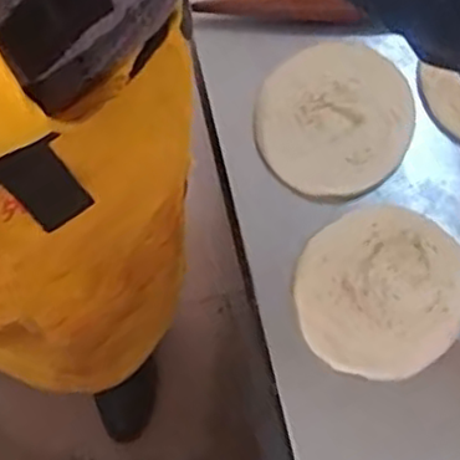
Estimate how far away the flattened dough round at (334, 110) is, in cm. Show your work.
Opposite edges: (253, 119), (416, 119)
Real size ≈ 13.2 cm
Size in pixels = 416 - 253 = 163 px
Focal length ≈ 810 px
Distance = focal length * real size / size in pixels = 810 * 13.2 / 163 = 65.6 cm
